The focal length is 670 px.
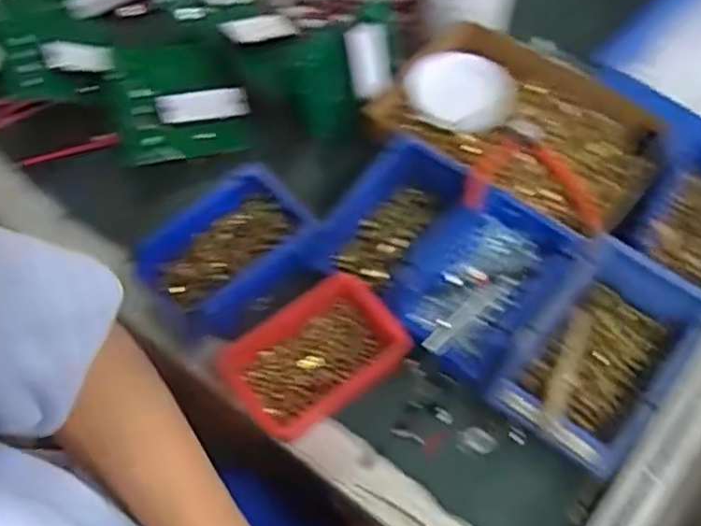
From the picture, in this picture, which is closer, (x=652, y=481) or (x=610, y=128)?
(x=652, y=481)

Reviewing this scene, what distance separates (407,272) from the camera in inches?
24.60

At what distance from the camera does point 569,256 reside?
0.59 m

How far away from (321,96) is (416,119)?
10.4 centimetres

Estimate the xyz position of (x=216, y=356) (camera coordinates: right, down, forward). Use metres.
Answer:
(-0.127, 0.090, 0.634)

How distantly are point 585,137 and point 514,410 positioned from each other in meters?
0.31

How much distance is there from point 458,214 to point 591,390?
0.675 ft

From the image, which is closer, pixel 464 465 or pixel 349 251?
pixel 464 465

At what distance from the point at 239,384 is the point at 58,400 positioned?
11.50 inches

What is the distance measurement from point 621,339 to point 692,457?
0.13m

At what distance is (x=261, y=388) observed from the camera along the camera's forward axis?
62.4cm

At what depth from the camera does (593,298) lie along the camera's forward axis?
62.2 cm

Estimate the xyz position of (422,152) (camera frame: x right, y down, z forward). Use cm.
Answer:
(7.2, -10.7, 67.8)

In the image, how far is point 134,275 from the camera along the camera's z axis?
2.205 ft

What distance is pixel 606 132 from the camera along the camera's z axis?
2.302 ft

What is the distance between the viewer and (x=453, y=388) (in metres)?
0.62

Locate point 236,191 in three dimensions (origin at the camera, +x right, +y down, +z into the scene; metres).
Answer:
(-0.111, -0.068, 0.673)

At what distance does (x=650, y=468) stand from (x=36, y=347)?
540 mm

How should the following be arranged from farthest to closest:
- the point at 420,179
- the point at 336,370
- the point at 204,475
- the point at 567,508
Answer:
1. the point at 420,179
2. the point at 336,370
3. the point at 567,508
4. the point at 204,475

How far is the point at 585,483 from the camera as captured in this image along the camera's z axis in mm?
572

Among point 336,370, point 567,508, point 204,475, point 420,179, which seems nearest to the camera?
point 204,475

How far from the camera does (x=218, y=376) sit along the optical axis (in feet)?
2.08

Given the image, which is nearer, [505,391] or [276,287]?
[505,391]
